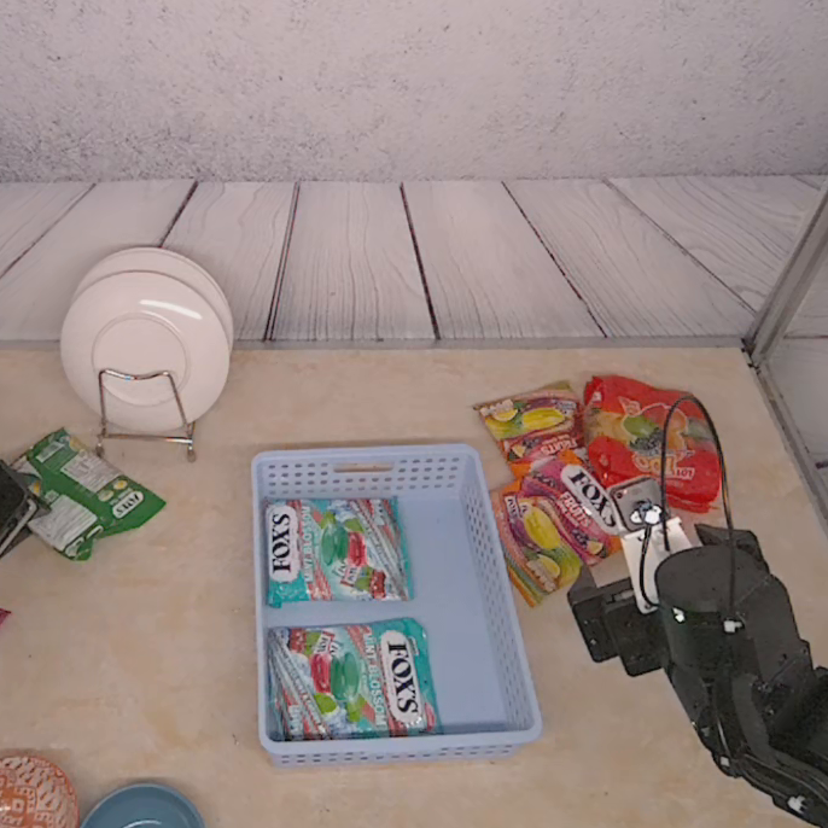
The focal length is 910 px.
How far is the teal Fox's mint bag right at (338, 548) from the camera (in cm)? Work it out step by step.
Actual size ≈ 12.3 cm
Edge pixels: (335, 495), (341, 600)
Apparent size = sqrt((341 - 335)^2 + (600 - 495)^2) = 105 px
Distance from the camera = focal length * actual size / apparent size = 910 * 12.3 / 105 = 106.6 cm
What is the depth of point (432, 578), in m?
1.00
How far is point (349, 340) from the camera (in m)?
1.27
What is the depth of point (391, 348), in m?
1.25
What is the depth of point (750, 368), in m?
1.23
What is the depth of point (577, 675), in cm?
93.4
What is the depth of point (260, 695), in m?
0.83
